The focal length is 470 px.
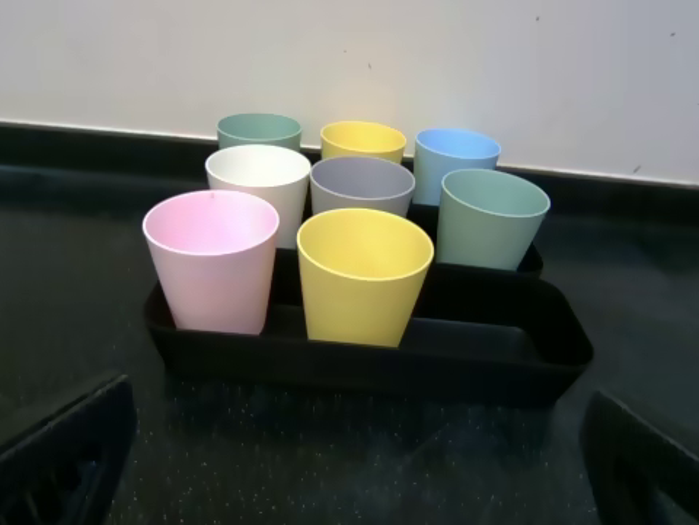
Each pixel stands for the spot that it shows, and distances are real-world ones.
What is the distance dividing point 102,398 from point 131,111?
46.0 centimetres

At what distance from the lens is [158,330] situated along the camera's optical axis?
0.835ft

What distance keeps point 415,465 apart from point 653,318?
0.25 meters

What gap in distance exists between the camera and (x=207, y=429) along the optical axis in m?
0.25

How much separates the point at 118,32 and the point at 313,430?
16.22 inches

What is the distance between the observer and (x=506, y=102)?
462mm

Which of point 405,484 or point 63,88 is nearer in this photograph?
point 405,484

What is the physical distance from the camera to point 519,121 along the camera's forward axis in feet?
1.55

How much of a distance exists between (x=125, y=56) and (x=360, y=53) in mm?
228

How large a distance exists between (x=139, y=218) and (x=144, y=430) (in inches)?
9.62

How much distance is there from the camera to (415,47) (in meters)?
0.44

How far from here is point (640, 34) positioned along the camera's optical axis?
0.43 m

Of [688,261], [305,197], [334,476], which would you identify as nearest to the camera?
[334,476]

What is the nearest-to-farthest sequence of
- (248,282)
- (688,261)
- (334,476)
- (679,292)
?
(334,476), (248,282), (679,292), (688,261)

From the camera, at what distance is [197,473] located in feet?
0.76

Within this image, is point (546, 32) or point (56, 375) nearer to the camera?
point (56, 375)

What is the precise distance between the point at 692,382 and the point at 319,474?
0.854ft

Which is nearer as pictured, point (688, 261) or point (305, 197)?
point (305, 197)

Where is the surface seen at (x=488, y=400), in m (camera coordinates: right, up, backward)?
(0.082, -0.081, -0.280)

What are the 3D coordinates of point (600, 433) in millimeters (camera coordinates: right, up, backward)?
(45, -30, -85)

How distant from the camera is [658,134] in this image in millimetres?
476

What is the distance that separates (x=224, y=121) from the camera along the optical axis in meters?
0.42

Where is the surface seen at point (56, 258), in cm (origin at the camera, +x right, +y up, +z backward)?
(-23.7, 0.3, -37.1)
